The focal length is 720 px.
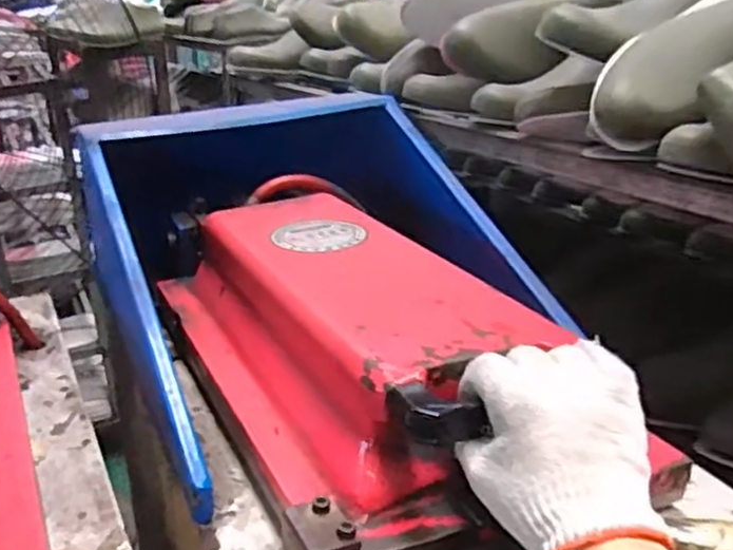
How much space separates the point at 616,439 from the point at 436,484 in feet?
0.414

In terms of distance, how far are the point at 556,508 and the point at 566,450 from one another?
0.033m

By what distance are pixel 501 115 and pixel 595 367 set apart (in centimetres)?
44.9

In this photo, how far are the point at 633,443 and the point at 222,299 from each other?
0.441 m

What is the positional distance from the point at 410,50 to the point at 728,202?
47.9cm

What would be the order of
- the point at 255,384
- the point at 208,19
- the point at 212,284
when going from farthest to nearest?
the point at 208,19 > the point at 212,284 > the point at 255,384

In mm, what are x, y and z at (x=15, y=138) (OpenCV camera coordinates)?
(-1127, -444, 2187)

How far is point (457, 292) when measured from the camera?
0.605 metres

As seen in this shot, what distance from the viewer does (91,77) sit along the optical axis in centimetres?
182.2

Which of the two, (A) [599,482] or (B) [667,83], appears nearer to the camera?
(A) [599,482]

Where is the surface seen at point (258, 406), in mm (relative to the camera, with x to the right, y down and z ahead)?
(-92, 112, 601)

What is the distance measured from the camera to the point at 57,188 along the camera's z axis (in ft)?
6.429

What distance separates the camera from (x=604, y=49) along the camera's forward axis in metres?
0.757

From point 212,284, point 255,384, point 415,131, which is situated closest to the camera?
point 255,384

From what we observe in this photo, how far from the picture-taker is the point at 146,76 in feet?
6.305

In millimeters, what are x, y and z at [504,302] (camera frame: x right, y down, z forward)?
(102, 23, 589)

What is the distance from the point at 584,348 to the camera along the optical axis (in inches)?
19.38

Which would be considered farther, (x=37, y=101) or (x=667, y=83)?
(x=37, y=101)

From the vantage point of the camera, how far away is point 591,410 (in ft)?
1.447

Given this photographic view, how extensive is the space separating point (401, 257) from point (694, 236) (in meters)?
0.529

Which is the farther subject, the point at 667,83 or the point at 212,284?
the point at 212,284

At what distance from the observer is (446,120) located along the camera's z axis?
0.912 metres

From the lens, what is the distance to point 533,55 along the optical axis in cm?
90.6
